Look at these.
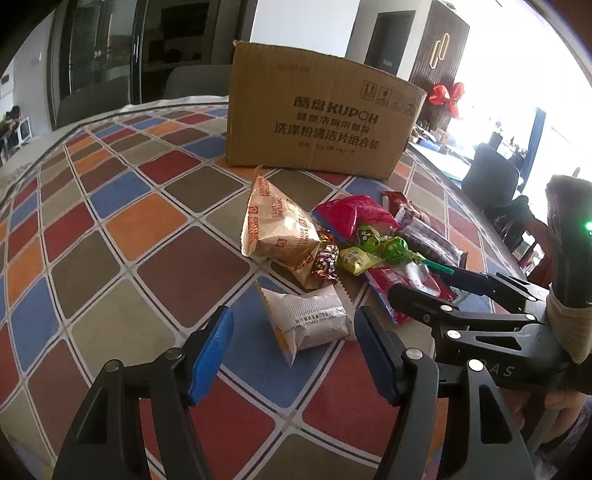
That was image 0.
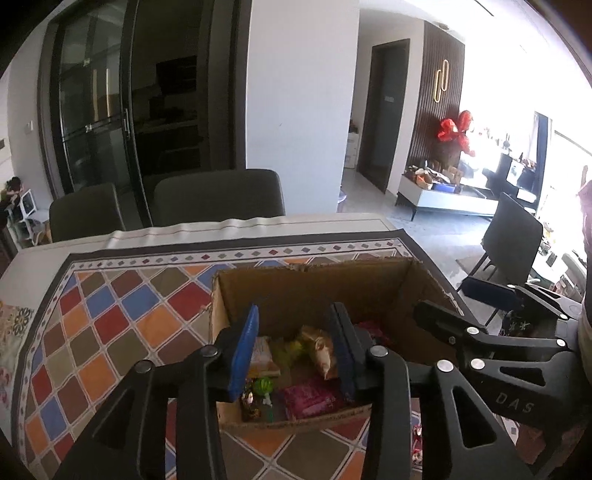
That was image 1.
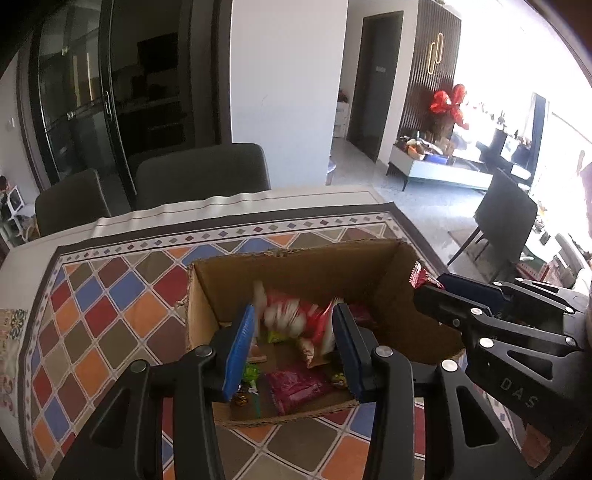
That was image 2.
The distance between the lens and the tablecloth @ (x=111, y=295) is 319 millimetres.
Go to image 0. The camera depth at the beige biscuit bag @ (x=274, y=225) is 137 millimetres.
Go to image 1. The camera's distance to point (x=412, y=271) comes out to 252 millimetres.
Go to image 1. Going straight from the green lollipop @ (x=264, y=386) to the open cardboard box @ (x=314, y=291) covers 129 millimetres.
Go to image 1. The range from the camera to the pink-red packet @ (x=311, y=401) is 228 millimetres.
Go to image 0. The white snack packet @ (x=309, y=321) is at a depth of 113 millimetres.
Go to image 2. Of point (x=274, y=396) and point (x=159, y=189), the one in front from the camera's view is point (x=274, y=396).
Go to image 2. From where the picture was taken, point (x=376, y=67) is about 2142 millimetres away.
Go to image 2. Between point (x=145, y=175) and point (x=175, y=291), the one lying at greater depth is point (x=145, y=175).
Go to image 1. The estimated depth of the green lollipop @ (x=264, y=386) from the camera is 234 millimetres.
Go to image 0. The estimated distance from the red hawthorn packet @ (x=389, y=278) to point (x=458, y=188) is 392 millimetres.
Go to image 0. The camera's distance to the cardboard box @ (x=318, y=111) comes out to 211 millimetres.
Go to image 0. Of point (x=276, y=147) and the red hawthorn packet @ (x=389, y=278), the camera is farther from point (x=276, y=147).
